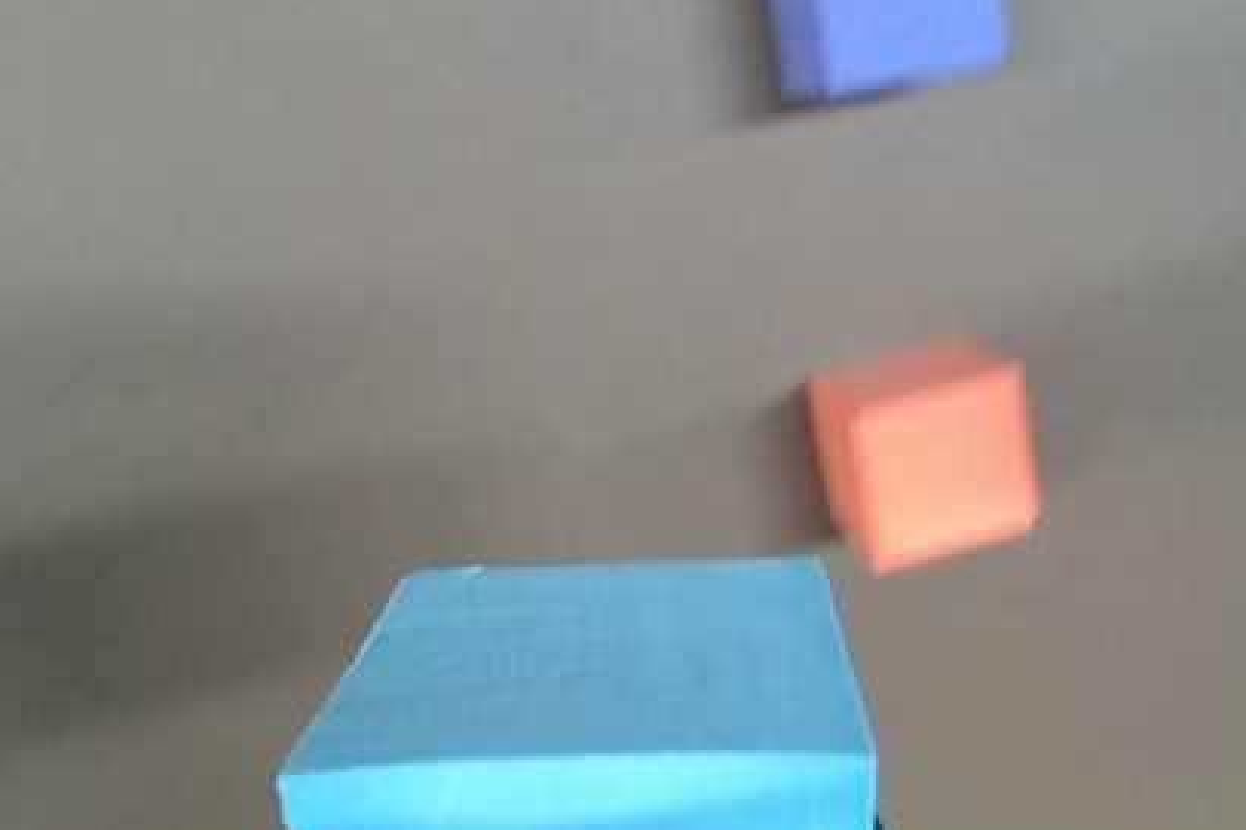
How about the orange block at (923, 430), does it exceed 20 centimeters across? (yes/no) no
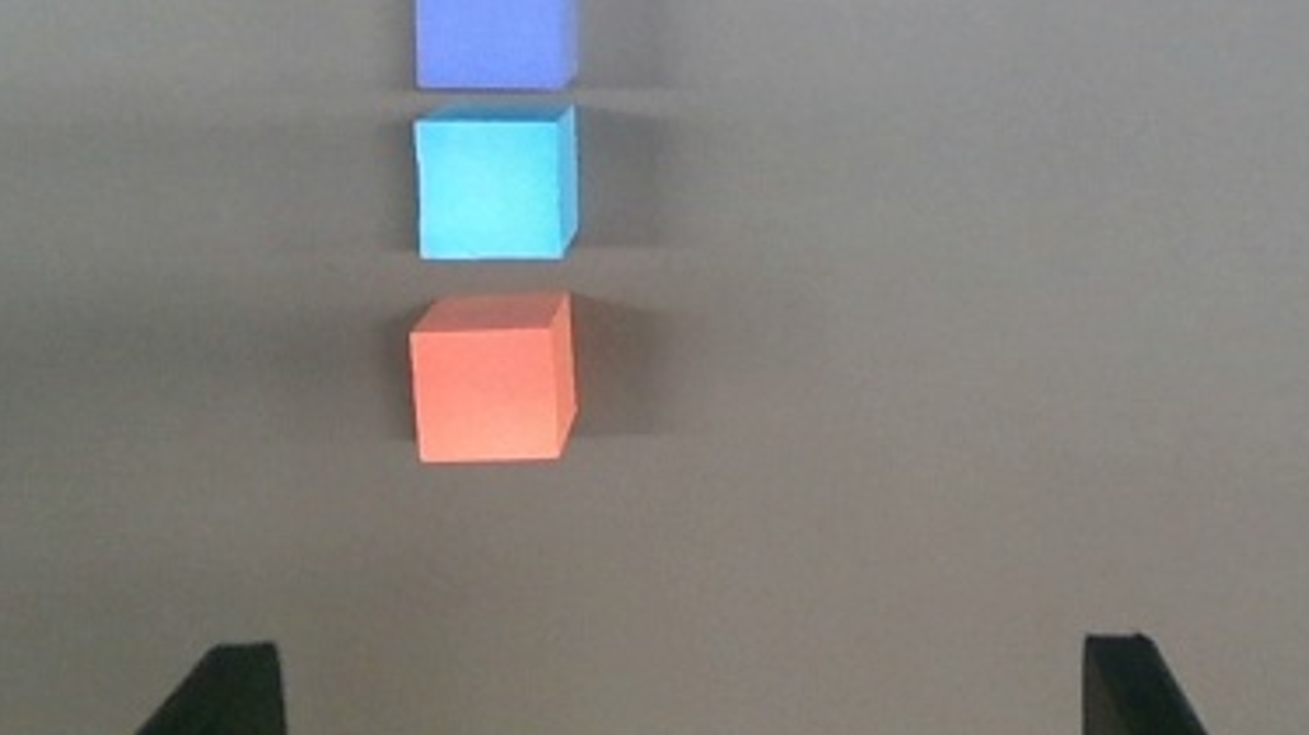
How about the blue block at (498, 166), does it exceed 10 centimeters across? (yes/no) no
